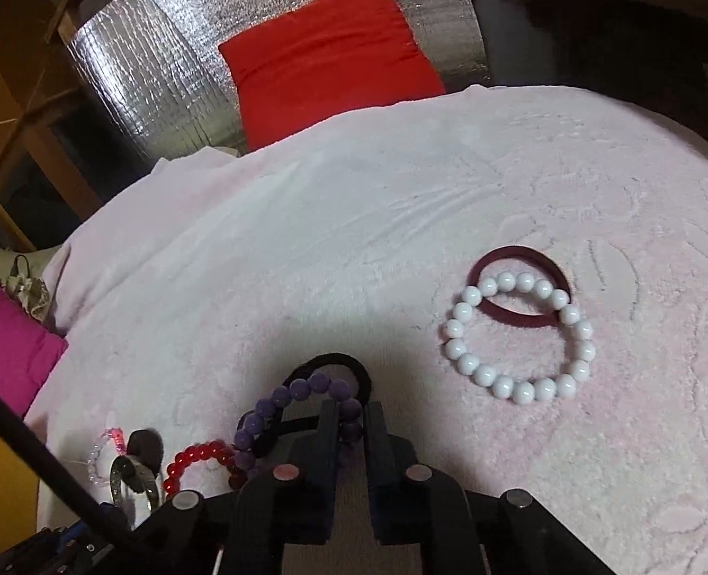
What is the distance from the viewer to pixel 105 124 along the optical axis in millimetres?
657

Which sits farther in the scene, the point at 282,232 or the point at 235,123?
the point at 235,123

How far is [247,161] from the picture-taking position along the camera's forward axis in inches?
17.47

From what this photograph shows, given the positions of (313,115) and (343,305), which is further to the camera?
(313,115)

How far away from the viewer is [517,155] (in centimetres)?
24.4

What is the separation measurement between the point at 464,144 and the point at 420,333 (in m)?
0.219

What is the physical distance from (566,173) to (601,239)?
3.18 inches

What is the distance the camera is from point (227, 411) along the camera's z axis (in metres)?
0.164

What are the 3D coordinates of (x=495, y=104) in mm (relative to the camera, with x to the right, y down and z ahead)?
(183, -243, 348)

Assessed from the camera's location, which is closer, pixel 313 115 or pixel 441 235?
pixel 441 235

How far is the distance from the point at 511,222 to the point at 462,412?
0.127 metres

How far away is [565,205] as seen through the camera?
18.5cm

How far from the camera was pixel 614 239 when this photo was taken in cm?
15.4

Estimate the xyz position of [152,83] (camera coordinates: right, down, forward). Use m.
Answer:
(-0.526, -0.567, 0.623)

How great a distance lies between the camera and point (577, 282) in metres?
0.144

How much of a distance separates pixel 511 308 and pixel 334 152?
0.977 ft

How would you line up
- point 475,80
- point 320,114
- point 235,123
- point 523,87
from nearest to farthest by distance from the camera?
point 523,87, point 320,114, point 475,80, point 235,123

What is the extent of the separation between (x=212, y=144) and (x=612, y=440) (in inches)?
38.59

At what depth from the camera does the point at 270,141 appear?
558 millimetres

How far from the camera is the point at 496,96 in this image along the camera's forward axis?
0.372 m

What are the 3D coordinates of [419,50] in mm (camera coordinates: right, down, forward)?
(133, -489, 527)

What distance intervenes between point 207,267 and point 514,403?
273 millimetres

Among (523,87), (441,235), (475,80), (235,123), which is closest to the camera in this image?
(441,235)
